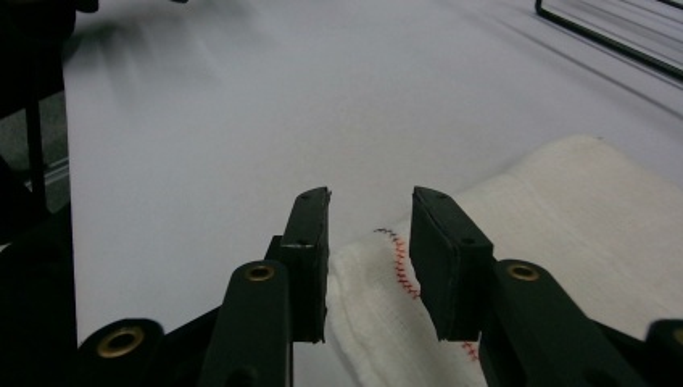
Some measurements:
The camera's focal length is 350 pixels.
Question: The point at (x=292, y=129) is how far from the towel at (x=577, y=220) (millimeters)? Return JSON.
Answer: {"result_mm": 152}

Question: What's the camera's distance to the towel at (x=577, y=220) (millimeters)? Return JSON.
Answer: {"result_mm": 139}

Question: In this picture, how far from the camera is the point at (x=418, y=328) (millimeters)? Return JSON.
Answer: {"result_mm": 119}

